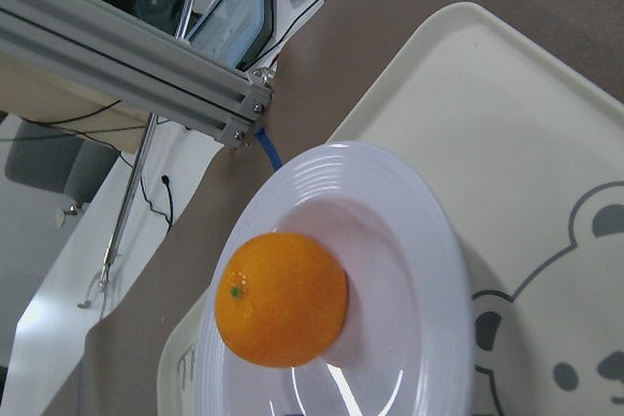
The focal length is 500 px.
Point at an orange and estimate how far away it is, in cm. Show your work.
Position in the image: (283, 292)
Edges: (281, 232), (281, 367)
Size in pixels = 367 - 232 = 135 px
Physical size ~ 5.5 cm
Distance from the camera = focal length * physical size / size in pixels = 500 * 5.5 / 135 = 20.4 cm
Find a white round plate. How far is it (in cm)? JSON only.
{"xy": [404, 256], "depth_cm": 17.3}
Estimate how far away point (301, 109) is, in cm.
38.9
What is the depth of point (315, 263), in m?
0.204
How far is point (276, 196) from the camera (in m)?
0.241
